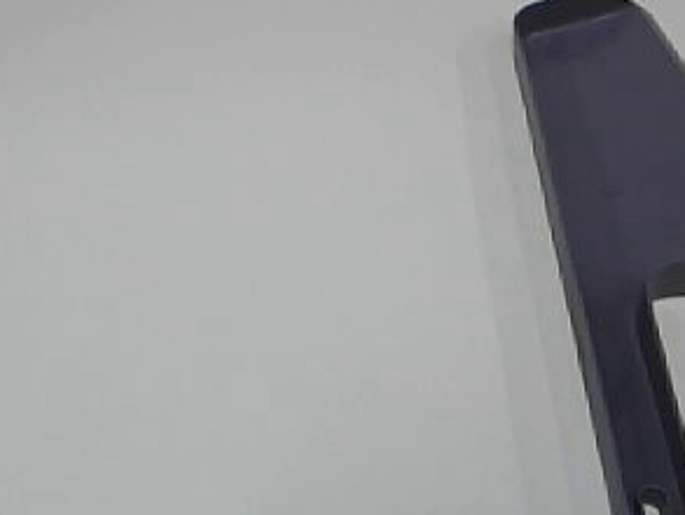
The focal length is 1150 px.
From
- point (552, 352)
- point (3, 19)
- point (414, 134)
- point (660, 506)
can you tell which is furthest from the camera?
point (3, 19)

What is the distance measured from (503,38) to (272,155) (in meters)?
0.145

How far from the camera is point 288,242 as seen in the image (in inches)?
19.98

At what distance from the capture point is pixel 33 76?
1.963ft

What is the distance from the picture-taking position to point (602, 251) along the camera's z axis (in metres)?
0.493

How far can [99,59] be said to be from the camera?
0.606 m

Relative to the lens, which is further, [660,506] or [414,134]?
[414,134]

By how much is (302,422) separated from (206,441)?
37 millimetres

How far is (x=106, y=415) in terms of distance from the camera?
1.465 feet

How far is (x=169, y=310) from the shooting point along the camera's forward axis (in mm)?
483

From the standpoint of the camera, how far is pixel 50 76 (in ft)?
1.962

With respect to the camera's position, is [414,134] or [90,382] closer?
[90,382]

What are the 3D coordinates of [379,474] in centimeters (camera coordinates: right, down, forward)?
(1.4, 8.0, 42.3)

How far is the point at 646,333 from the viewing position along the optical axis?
461 millimetres

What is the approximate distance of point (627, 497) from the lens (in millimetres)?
406

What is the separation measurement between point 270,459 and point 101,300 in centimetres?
11.1

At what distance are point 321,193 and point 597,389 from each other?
159 mm

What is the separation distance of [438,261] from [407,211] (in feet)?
0.109

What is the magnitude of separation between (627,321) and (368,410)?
0.368 feet

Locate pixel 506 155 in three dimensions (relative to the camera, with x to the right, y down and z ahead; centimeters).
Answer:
(7.7, -4.7, 54.2)

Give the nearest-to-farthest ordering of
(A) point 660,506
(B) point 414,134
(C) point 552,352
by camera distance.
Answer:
(A) point 660,506 < (C) point 552,352 < (B) point 414,134

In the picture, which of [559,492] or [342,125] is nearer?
[559,492]

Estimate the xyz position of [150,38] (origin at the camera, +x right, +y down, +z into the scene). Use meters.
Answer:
(-0.101, -0.116, 0.617)
